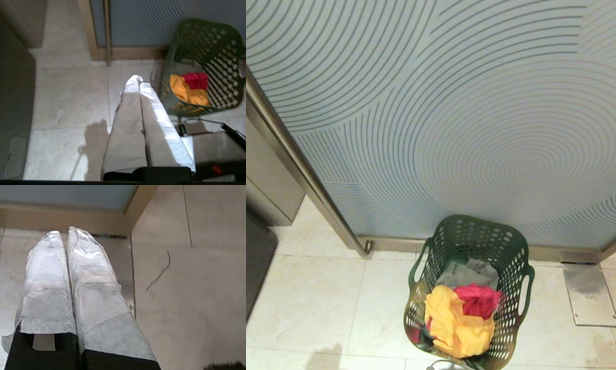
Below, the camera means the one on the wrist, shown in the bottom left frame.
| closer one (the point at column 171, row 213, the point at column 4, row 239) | The point at column 4, row 239 |
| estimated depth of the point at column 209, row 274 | 40.5 inches |
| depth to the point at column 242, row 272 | 41.7 inches |
